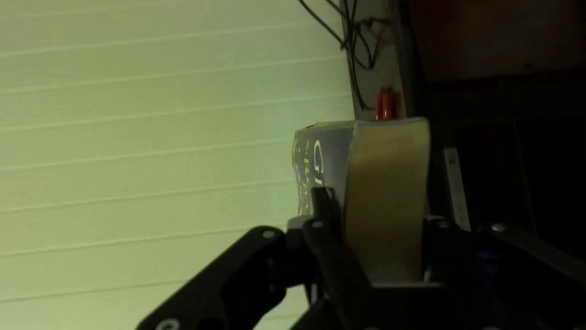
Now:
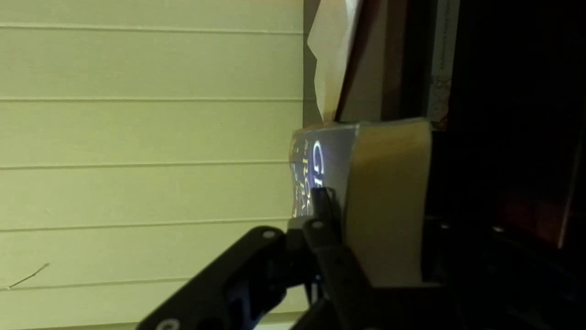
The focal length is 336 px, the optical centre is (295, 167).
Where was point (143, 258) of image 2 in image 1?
out of view
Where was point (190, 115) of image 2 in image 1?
hidden
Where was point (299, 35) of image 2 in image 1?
hidden
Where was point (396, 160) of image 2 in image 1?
moved
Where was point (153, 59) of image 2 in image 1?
hidden
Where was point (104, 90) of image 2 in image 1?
hidden
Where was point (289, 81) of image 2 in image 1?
hidden
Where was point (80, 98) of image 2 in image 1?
hidden
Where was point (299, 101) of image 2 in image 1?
hidden
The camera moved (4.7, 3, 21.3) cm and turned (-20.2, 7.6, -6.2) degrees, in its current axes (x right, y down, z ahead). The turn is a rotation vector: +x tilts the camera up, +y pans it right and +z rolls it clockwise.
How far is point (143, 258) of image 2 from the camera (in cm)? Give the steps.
Same point in image 1: out of view, so can't triangulate
Estimated depth ≈ 45.1 cm
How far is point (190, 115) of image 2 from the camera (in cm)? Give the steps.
Same point in image 1: hidden, so can't triangulate
Estimated depth ≈ 41.7 cm
